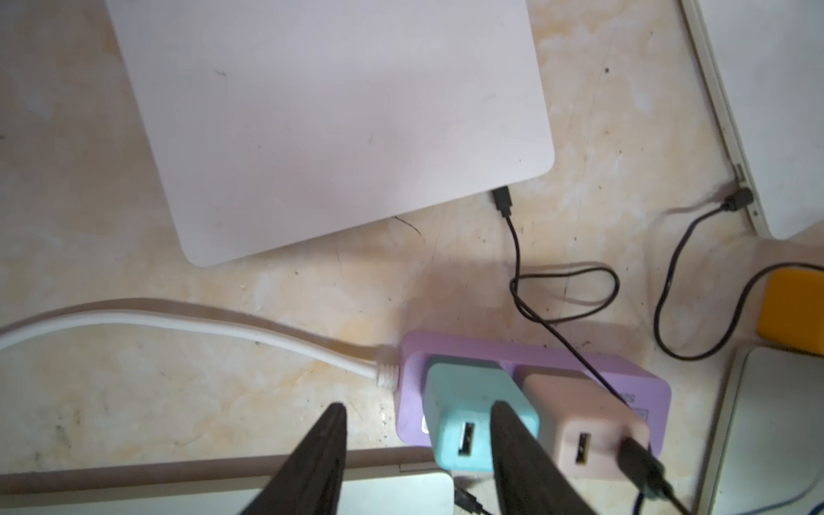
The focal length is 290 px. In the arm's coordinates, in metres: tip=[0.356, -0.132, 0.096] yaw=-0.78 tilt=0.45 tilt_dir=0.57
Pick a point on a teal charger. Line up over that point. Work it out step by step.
Teal charger: at (465, 387)
Spot straight below the gripper: (402, 349)
Offset right in the picture ≈ 0.024 m
Offset up in the picture ≈ -0.003 m
Picture right, in the arm's axes = (cos(yaw), sin(yaw)) = (cos(-0.78), sin(-0.78)) = (0.711, -0.703)
Picture up, in the arm's axes = (-sin(yaw), cos(yaw)) = (0.703, 0.711)
Move = offset right × picture right + offset up × picture up = 0.024 × (0.711, -0.703) + (-0.003) × (0.703, 0.711) = (0.015, -0.019) m
Target = tip + move = (0.356, -0.132) + (0.015, -0.019) = (0.371, -0.151) m
Distance to move = √(0.015² + (-0.019)²) = 0.024 m
Lined up before moving (within 0.02 m)? 0.024 ≥ 0.02, so no
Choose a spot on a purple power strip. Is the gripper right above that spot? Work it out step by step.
Purple power strip: at (642, 389)
Spot straight below the gripper: (402, 349)
Offset right in the picture ≈ 0.134 m
Offset up in the picture ≈ -0.023 m
Picture right, in the arm's axes = (cos(yaw), sin(yaw)) = (cos(-0.78), sin(-0.78)) = (0.711, -0.703)
Picture up, in the arm's axes = (-sin(yaw), cos(yaw)) = (0.703, 0.711)
Move = offset right × picture right + offset up × picture up = 0.134 × (0.711, -0.703) + (-0.023) × (0.703, 0.711) = (0.079, -0.111) m
Target = tip + move = (0.356, -0.132) + (0.079, -0.111) = (0.435, -0.243) m
Distance to move = √(0.079² + (-0.111)²) = 0.136 m
Lined up (within 0.02 m)? 0.136 ≥ 0.02, so no
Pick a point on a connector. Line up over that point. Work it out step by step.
Connector: at (736, 201)
Spot straight below the gripper: (402, 349)
Offset right in the picture ≈ 0.214 m
Offset up in the picture ≈ 0.078 m
Picture right, in the arm's axes = (cos(yaw), sin(yaw)) = (cos(-0.78), sin(-0.78)) = (0.711, -0.703)
Picture up, in the arm's axes = (-sin(yaw), cos(yaw)) = (0.703, 0.711)
Move = offset right × picture right + offset up × picture up = 0.214 × (0.711, -0.703) + 0.078 × (0.703, 0.711) = (0.207, -0.095) m
Target = tip + move = (0.356, -0.132) + (0.207, -0.095) = (0.563, -0.227) m
Distance to move = √(0.207² + (-0.095)²) = 0.228 m
Lined up before moving (within 0.02 m)? 0.228 ≥ 0.02, so no
